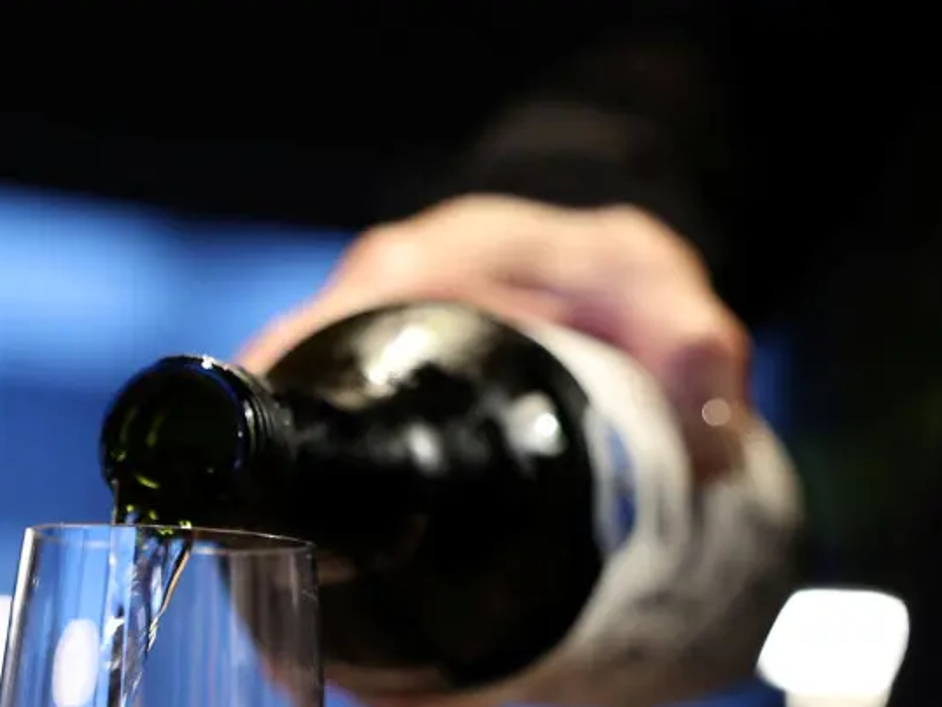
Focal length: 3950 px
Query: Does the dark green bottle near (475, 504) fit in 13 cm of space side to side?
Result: Yes.
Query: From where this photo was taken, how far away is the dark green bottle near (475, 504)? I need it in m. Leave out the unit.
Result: 0.816
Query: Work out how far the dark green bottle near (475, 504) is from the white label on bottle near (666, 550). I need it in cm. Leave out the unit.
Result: 4.9
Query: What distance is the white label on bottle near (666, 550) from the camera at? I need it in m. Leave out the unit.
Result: 0.838
